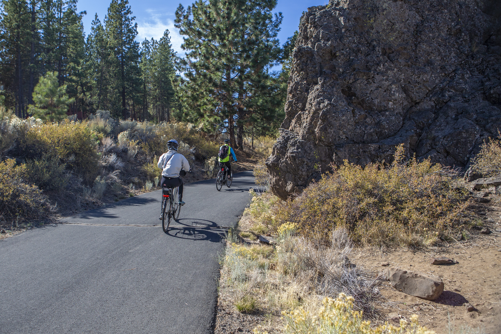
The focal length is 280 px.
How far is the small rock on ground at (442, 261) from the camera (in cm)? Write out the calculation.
Edges: (429, 261), (457, 261)
True size ≈ 39.8 cm
Apparent size = 457 - 429 = 28 px
Distance = focal length * true size / apparent size = 280 * 39.8 / 28 = 398.0 cm
